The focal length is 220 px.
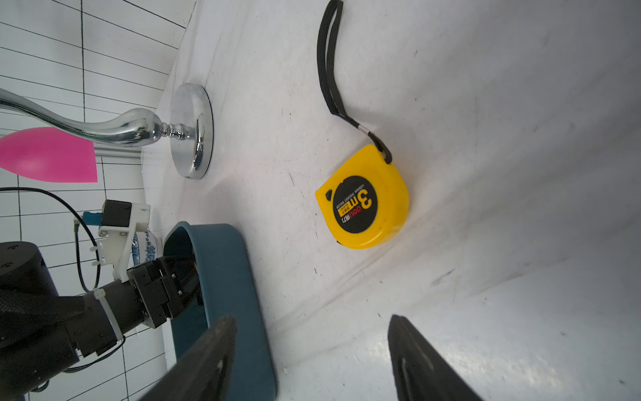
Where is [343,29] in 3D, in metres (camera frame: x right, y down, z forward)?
(0.024, -0.124, 0.175)

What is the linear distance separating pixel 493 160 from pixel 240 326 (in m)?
0.264

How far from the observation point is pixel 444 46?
0.128 meters

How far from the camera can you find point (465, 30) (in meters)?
0.121

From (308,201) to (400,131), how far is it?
99mm

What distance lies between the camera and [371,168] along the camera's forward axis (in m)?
0.139

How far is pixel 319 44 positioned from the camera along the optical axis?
0.179 m

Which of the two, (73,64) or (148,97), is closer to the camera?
(73,64)

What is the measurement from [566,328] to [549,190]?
5.8 cm

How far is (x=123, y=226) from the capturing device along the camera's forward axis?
27.1 centimetres

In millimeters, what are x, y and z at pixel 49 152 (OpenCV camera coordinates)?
(-388, -67, 331)

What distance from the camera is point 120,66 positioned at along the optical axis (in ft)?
1.547

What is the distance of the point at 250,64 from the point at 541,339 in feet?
1.064

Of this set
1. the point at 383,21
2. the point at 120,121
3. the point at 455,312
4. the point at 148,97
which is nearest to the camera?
the point at 455,312

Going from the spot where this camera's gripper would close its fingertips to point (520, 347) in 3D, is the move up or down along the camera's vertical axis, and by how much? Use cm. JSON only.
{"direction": "down", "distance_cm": 1.8}

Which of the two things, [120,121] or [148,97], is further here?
[148,97]

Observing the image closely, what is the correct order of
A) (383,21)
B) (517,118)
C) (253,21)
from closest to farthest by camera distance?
(517,118) → (383,21) → (253,21)

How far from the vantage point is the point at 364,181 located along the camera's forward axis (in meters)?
0.140

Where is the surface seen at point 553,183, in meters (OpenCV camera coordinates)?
(0.109, -0.007, 0.101)

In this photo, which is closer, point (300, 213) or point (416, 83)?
point (416, 83)

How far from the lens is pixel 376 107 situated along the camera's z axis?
0.521ft

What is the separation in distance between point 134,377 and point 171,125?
0.711 metres

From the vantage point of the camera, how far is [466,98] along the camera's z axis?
12.2 centimetres

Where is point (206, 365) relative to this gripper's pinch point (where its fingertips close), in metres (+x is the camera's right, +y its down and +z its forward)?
(-0.034, -0.002, -0.025)

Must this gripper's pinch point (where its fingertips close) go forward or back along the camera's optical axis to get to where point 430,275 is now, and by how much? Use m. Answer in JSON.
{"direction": "forward", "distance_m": 0.044}

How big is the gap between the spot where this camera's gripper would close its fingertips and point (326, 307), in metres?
0.115

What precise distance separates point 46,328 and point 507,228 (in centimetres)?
35.1
